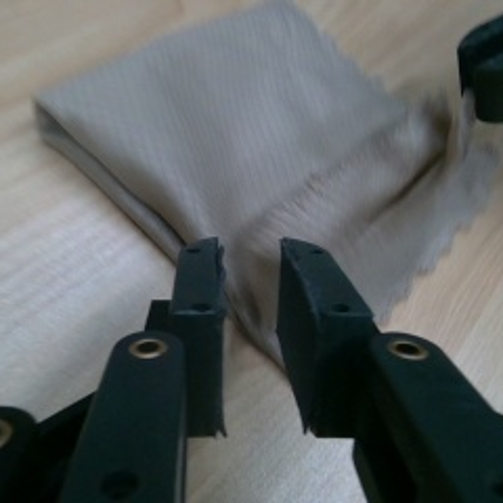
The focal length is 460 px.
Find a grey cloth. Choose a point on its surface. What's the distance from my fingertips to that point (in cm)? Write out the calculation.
Where the fingertips would meet: pixel (244, 282), depth: about 11.4 cm
Grey cloth: pixel (231, 130), depth: about 15.3 cm
Ahead = object depth - fingertip depth = 15.3 - 11.4 = 3.9 cm
Right of the fingertips: about -0.1 cm
Down from the fingertips: about -4.8 cm
Total distance = sqrt(ahead^2 + right^2 + down^2) = sqrt(3.9^2 + (-0.1)^2 + (-4.8)^2) = 6.2 cm
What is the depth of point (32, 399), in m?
0.109
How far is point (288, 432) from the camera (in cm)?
11.8
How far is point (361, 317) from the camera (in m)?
0.072
